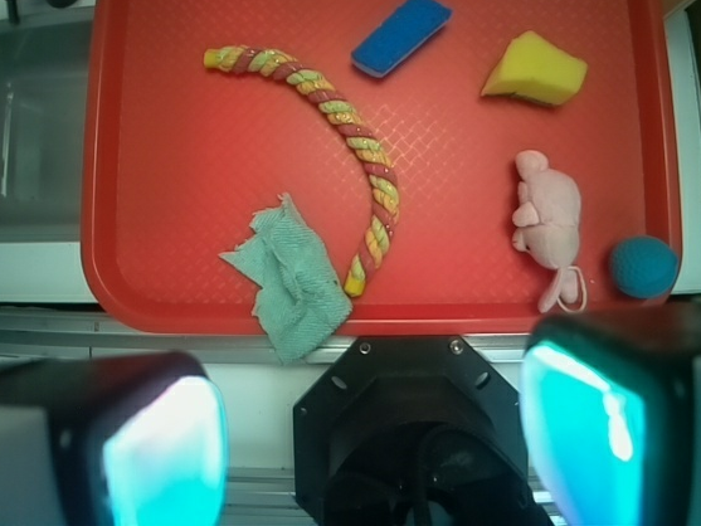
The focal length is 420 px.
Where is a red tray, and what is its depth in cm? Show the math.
Position in the image: (159, 287)
Opposite edges: (86, 128), (672, 128)
Size in pixels = 672 - 86 = 586 px
Actual size: about 41.0 cm
Depth = focal length * actual size / size in pixels = 420 * 41.0 / 586 = 29.4 cm
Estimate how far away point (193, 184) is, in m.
0.283
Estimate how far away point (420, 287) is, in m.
0.283
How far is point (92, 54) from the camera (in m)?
0.277
